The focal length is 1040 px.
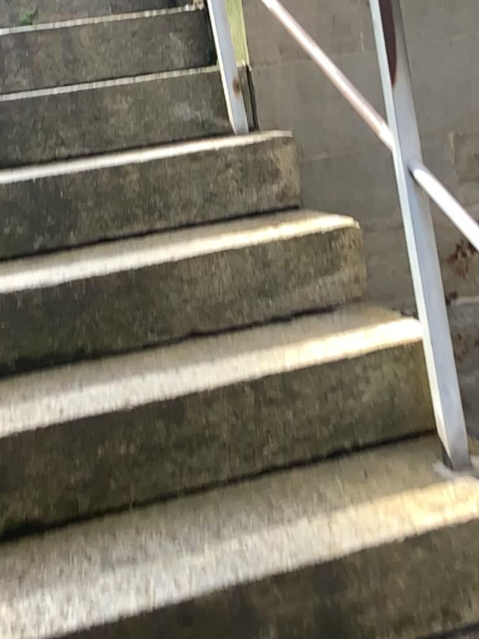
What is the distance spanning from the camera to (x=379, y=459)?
1.75 meters

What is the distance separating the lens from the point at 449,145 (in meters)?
2.71

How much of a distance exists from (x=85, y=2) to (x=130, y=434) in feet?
5.90

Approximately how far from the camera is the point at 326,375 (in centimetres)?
172

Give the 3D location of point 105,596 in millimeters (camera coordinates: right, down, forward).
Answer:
(-176, 364, 1398)

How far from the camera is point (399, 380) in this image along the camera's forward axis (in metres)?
1.77

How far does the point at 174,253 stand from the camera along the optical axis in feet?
6.55

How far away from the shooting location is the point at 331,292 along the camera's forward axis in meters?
2.05

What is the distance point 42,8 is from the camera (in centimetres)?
299

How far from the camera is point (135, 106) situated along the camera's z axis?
100 inches

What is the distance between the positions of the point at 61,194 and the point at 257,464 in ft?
2.62

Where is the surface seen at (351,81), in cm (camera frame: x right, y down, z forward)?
(28, -60, 258)

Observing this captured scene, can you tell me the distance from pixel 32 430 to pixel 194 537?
0.30m

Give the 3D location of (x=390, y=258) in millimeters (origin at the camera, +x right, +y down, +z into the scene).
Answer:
(380, -155, 2626)

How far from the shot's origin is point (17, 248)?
6.94ft
